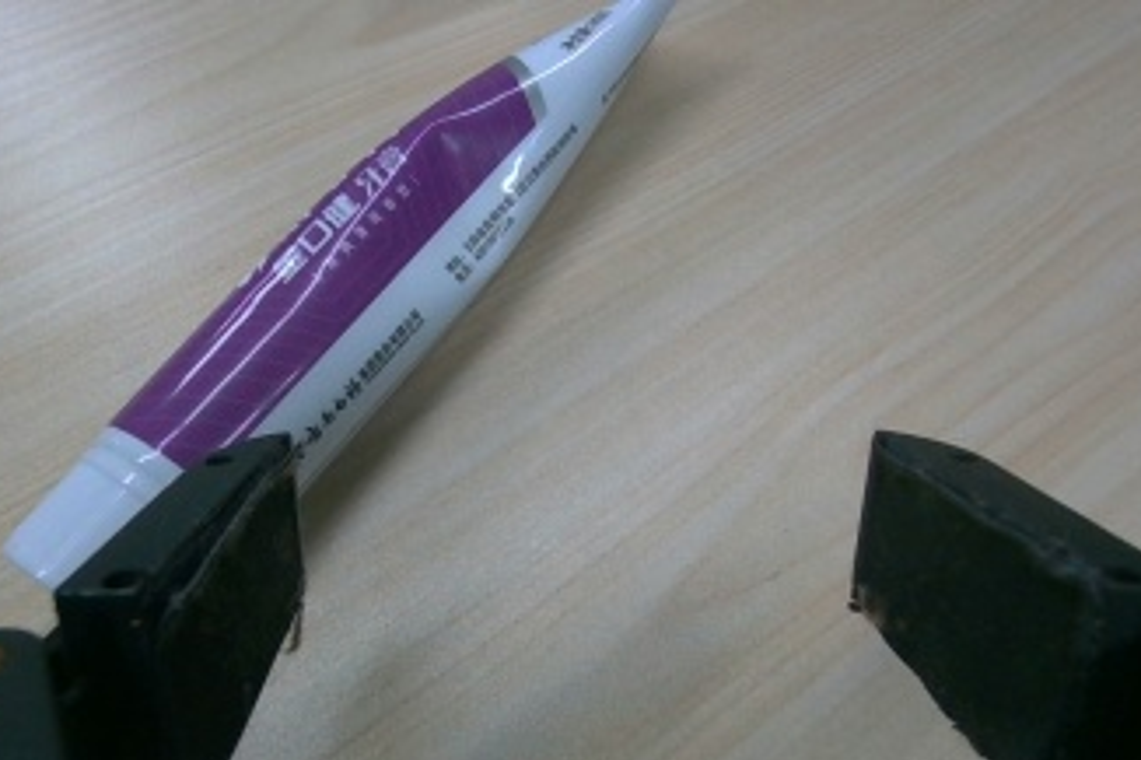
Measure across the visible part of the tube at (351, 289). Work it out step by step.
Physical span ≈ 3.1 cm
Edge pixels: (290, 231), (419, 355)
Span in the image = √((419 − 290)² + (355 − 231)²) = 179 px
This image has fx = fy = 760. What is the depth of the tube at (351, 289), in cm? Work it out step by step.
Distance from the camera = focal length × physical span / span in the image = 760 × 3.1 / 179 = 13.2 cm
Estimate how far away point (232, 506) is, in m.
0.077
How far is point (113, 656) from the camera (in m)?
0.061
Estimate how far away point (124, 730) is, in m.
0.062
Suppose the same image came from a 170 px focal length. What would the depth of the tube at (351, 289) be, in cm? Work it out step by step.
Distance from the camera = focal length × physical span / span in the image = 170 × 3.1 / 179 = 2.9 cm
